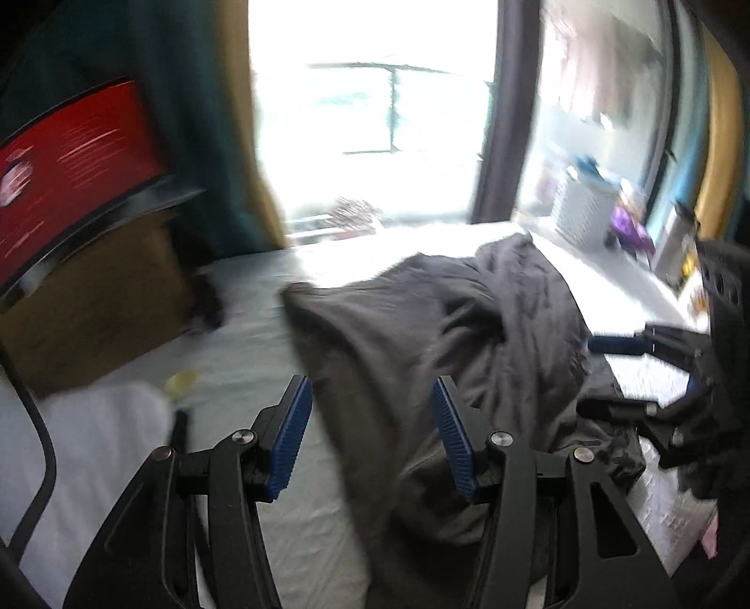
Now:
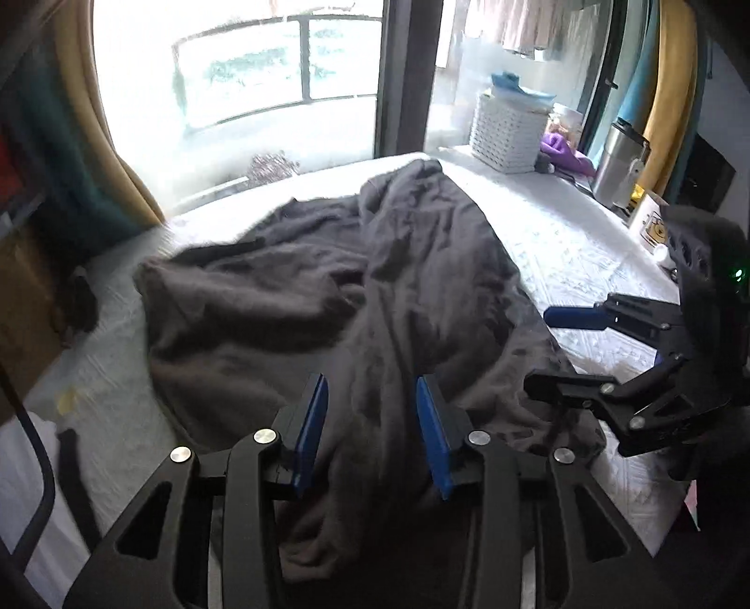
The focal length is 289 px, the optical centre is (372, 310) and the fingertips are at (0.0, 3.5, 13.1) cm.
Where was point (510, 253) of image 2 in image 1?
[584, 319]
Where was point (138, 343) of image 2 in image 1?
[276, 349]
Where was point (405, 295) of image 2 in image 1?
[522, 341]
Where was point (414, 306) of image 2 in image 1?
[527, 350]
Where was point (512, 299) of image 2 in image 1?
[585, 355]
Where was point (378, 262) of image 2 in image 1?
[502, 312]
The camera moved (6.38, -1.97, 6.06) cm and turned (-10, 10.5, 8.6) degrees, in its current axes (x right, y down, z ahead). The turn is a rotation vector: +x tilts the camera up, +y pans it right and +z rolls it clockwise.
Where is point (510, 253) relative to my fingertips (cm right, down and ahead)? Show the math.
Match in image 1: (584, 319)
Lens distortion: too large to triangulate
Depth by eye ≈ 26.7 cm
Right of the camera ≈ 14.0 cm
Down from the camera ≈ -5.8 cm
From the fingertips = (right, down, depth) - fingertips = (14.0, -5.8, 26.7) - (0.0, 3.5, 13.1) = (14.0, -9.3, 13.6) cm
Between the fingers? no
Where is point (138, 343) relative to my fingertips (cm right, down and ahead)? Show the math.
Match in image 1: (276, 349)
Lens distortion: too large to triangulate
Depth by eye ≈ 18.1 cm
Right of the camera ≈ -19.5 cm
Down from the camera ≈ 2.8 cm
From the fingertips = (right, down, depth) - fingertips = (-19.5, 2.8, 18.1) - (0.0, 3.5, 13.1) = (-19.5, -0.7, 5.0) cm
Between the fingers? no
